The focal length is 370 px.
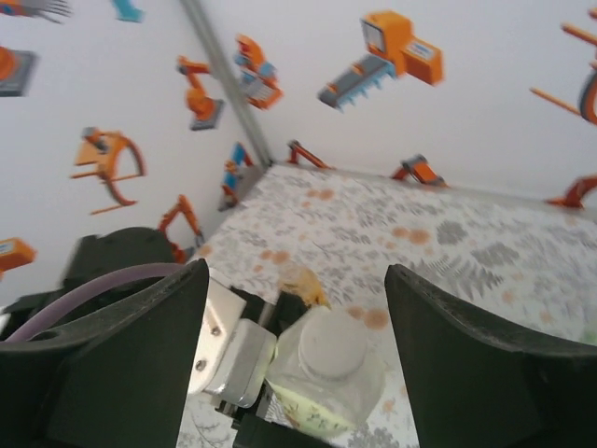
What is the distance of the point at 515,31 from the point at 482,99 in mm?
120

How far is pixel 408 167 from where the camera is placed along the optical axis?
0.848 meters

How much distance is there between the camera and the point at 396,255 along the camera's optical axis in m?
0.714

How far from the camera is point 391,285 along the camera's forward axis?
13.9 cm

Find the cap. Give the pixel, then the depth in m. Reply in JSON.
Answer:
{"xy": [326, 343], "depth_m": 0.200}

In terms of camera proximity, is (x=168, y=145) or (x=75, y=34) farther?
(x=168, y=145)

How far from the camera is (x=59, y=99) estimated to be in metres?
0.670

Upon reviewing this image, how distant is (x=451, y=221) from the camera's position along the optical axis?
2.385ft

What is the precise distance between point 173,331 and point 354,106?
30.37 inches

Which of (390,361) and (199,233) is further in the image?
(199,233)

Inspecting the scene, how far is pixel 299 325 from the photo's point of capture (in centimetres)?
21.9

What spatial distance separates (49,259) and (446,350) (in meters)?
0.820

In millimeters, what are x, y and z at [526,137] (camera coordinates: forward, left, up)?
(641, -399, 150)

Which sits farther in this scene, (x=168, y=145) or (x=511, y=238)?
(x=168, y=145)

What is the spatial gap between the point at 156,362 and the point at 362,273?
639 mm

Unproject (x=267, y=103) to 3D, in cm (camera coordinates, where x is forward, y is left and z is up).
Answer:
(95.3, 8.6, 31.0)

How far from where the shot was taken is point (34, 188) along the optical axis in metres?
0.668

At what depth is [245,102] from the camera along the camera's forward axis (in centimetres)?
99.0
